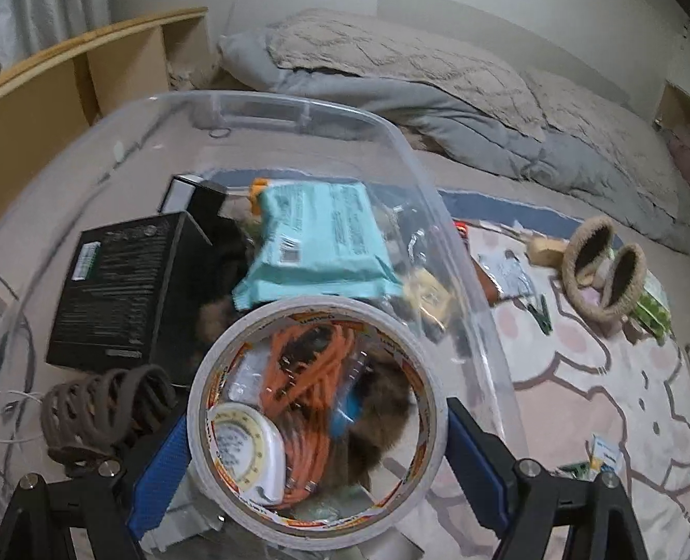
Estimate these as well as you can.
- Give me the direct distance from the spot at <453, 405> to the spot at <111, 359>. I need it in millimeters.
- I get 168 mm.
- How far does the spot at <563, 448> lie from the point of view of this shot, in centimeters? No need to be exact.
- About 27 cm.
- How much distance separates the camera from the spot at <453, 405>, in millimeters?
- 100 mm, roughly.
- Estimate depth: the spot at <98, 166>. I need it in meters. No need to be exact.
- Looks like 0.50 m.
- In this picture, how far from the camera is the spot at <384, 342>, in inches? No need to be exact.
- I'd estimate 5 in.
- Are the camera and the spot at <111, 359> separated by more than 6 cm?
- yes
